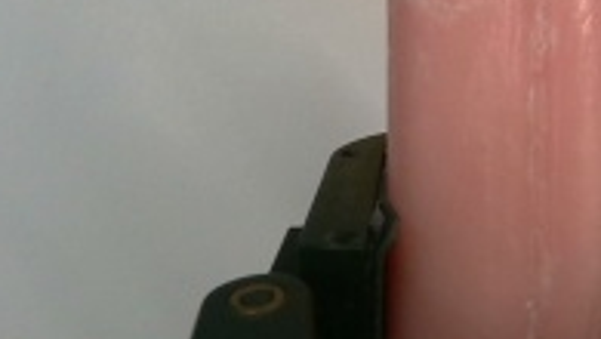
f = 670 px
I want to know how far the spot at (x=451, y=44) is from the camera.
7.2 cm
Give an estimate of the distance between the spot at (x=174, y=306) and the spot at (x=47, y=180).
6.2 cm
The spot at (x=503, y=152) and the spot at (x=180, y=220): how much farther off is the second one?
15.7 cm
